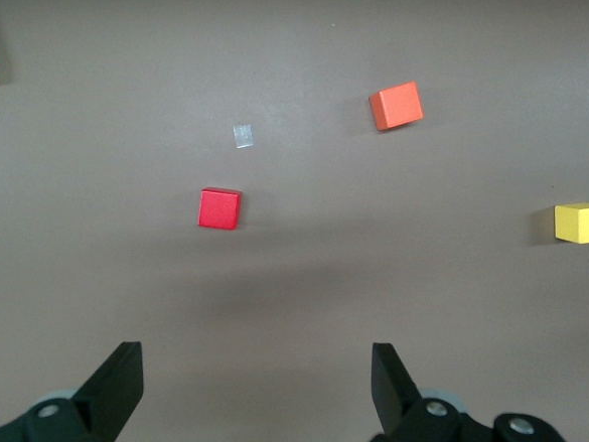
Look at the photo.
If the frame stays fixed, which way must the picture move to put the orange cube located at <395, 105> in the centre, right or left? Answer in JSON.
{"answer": "left"}

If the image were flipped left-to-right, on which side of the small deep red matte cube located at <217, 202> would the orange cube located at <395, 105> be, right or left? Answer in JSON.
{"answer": "left"}

